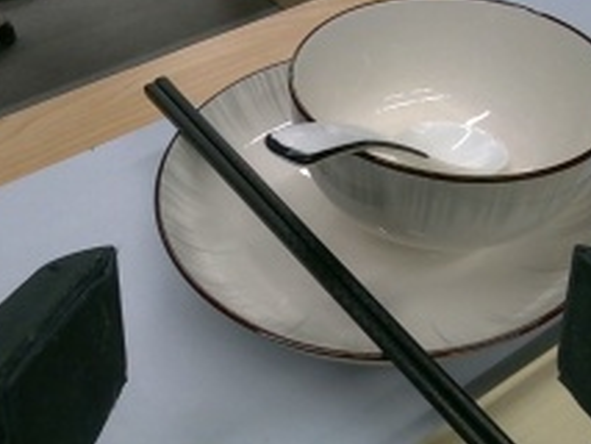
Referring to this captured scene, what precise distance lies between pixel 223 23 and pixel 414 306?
150.9 cm

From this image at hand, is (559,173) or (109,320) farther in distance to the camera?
(559,173)

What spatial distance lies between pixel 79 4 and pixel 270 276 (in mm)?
1743

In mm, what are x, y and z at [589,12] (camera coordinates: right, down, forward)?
(182, -130, 382)

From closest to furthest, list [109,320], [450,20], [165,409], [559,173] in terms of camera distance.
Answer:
[109,320] < [559,173] < [165,409] < [450,20]

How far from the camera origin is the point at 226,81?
391mm

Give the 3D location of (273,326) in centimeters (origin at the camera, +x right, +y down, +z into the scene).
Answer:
(-0.8, 3.5, 20.3)

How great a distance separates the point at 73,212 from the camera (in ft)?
0.925

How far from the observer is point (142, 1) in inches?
67.72

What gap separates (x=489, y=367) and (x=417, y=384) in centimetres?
5.7

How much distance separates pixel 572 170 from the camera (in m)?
0.182

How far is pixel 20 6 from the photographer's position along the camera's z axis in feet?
5.734

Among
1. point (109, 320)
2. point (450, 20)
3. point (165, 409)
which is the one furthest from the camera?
point (450, 20)

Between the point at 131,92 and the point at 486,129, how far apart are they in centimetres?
23.2

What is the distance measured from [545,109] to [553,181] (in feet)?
0.224

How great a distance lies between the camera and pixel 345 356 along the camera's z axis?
182 millimetres

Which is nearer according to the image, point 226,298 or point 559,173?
point 559,173

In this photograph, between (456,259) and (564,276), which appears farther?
(456,259)

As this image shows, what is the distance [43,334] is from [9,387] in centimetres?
1.0

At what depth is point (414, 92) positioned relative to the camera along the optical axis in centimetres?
25.9

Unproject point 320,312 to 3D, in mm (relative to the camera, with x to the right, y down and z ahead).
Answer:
(9, 34, 223)

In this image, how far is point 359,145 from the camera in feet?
0.579

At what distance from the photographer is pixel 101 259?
0.089 metres
